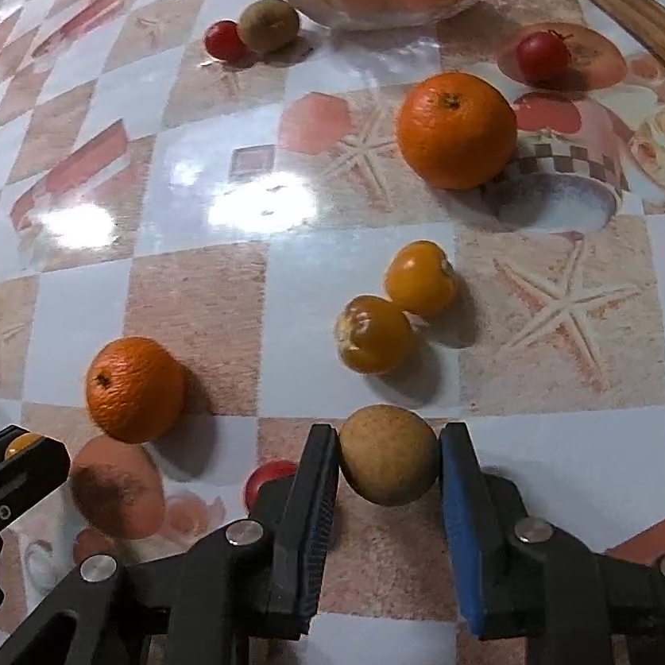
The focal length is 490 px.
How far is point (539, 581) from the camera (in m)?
0.067
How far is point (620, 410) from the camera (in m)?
0.132
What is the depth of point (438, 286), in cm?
13.7
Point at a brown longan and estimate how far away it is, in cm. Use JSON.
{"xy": [388, 462], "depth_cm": 10.9}
